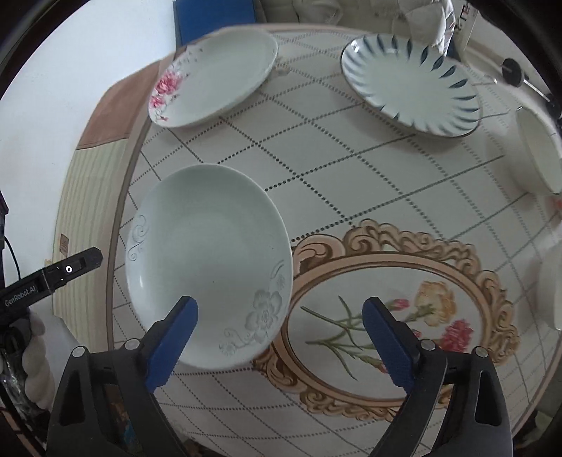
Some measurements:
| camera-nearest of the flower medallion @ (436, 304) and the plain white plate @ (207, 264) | flower medallion |
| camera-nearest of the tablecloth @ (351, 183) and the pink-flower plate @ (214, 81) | tablecloth |
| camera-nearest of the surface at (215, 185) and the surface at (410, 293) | surface at (410, 293) |
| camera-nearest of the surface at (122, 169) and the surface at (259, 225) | surface at (259, 225) |
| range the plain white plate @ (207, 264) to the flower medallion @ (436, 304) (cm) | 25.0 |
